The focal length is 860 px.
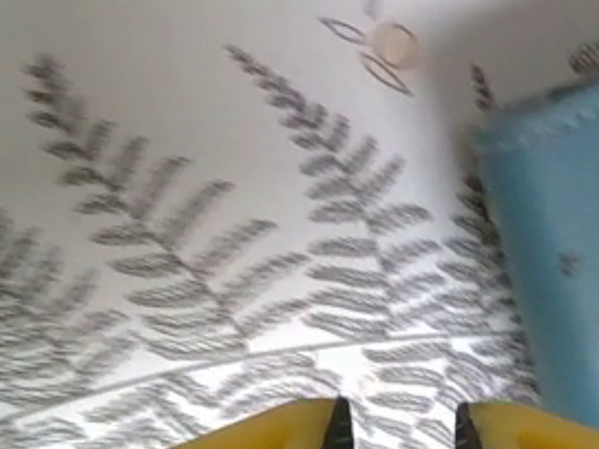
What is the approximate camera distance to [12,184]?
0.131 m

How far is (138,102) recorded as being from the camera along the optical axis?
134 millimetres

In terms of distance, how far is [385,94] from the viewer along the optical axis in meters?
0.145

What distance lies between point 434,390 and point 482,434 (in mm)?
78

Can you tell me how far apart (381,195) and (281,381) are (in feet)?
0.115

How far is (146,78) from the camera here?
13.3cm

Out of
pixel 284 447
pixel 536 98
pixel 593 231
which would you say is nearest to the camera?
pixel 284 447

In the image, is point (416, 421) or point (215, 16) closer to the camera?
point (215, 16)

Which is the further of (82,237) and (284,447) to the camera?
(82,237)

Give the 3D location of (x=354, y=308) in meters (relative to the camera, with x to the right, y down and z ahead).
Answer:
(0.010, 0.014, 0.150)

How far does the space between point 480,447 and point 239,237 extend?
0.071 metres

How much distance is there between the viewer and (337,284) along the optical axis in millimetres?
148

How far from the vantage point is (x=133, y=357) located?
0.462 ft

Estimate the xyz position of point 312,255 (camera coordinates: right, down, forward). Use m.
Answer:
(0.003, 0.005, 0.146)

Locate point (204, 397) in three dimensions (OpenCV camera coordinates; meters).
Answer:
(-0.015, 0.027, 0.145)

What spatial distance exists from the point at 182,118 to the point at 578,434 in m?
0.080

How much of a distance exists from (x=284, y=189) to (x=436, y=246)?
0.030m

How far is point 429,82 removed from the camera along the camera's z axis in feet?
0.482

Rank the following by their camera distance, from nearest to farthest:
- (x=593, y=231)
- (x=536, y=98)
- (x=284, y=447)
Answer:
(x=284, y=447) < (x=593, y=231) < (x=536, y=98)

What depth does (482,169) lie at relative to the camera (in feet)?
0.447

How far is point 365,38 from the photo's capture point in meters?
0.142

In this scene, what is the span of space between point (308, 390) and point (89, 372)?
0.036 metres

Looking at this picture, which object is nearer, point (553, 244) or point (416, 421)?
point (553, 244)
